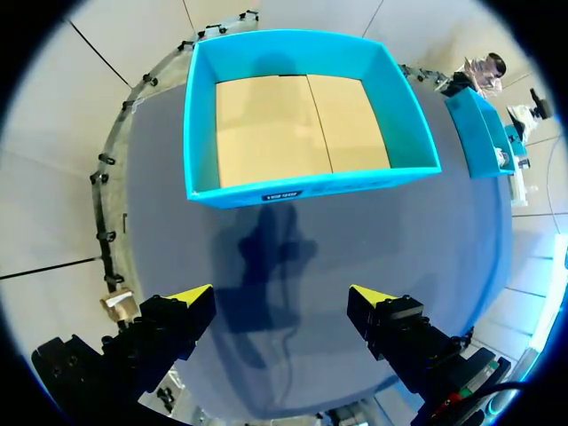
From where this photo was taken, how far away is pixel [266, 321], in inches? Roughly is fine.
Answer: 13in
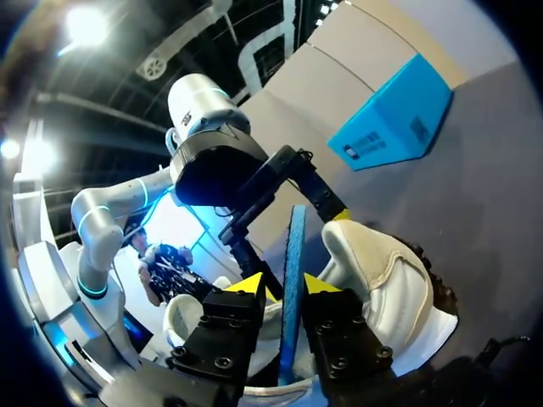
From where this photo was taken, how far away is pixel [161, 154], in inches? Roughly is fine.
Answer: 177in
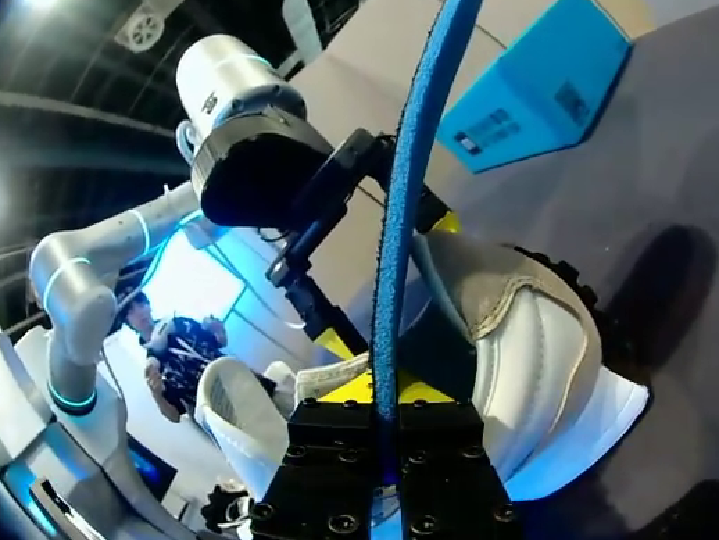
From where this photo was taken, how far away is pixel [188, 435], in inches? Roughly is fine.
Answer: 84in
